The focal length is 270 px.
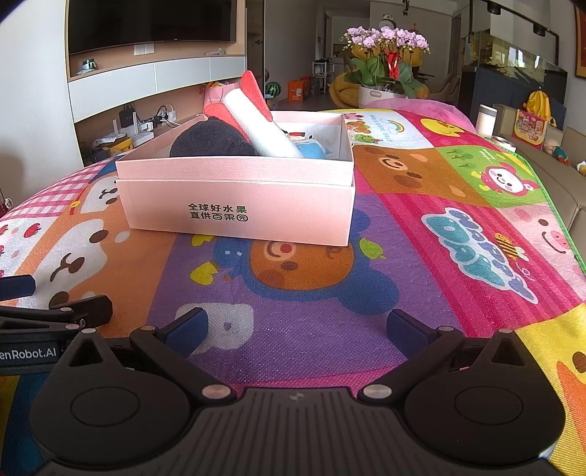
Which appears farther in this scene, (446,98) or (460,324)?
(446,98)

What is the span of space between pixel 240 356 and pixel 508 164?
0.566 meters

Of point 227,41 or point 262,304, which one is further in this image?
point 227,41

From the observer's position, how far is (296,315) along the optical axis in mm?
158

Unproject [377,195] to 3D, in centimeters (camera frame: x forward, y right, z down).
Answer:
(28.4, 8.7, -5.5)

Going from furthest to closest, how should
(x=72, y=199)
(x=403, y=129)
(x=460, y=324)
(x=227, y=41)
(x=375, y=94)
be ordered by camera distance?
(x=227, y=41)
(x=375, y=94)
(x=403, y=129)
(x=72, y=199)
(x=460, y=324)

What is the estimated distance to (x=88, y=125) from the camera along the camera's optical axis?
3.455ft

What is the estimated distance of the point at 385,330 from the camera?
14.9 centimetres

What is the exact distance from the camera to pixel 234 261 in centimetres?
19.5

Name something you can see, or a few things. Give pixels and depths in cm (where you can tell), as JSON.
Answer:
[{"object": "white roll", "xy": [263, 127], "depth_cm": 21.8}, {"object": "dark television", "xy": [150, 21]}]

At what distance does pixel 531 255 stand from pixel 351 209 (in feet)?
0.787

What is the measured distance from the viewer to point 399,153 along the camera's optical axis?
1.417 ft

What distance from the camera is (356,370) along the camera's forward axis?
129 millimetres

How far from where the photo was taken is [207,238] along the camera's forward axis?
0.711 feet

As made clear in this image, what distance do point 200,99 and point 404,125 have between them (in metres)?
2.051

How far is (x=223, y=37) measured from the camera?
5.581ft

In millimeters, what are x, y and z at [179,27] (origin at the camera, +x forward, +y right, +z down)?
(1245, -782, -1460)

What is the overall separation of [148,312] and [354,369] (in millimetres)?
130
